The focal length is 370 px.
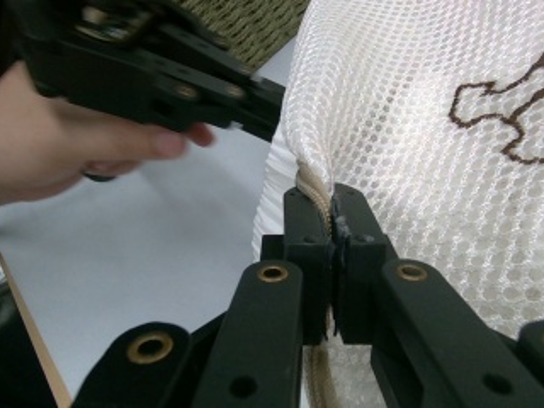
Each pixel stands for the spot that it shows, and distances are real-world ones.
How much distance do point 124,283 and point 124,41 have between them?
0.197m

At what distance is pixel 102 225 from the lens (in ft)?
1.087

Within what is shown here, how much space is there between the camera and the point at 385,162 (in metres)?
0.158

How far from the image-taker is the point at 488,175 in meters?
0.130

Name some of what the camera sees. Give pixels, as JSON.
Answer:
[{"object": "mesh", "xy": [468, 211]}]

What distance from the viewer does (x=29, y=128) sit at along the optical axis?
0.601ft

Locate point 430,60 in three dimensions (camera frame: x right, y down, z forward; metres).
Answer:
(0.078, -0.070, 0.174)

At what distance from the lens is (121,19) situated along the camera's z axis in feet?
0.514

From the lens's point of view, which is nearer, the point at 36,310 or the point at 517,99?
the point at 517,99

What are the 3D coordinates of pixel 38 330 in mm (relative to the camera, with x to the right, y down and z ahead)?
(-181, 99, 299)

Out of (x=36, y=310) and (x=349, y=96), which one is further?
(x=36, y=310)

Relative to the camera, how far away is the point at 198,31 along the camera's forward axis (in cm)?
18.2

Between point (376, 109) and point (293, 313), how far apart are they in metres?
0.128

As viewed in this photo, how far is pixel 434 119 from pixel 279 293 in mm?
131

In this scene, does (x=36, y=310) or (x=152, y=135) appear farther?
(x=36, y=310)

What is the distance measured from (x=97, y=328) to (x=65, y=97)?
187mm

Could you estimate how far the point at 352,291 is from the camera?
0.078 metres

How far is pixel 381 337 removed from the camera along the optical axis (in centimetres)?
7.2
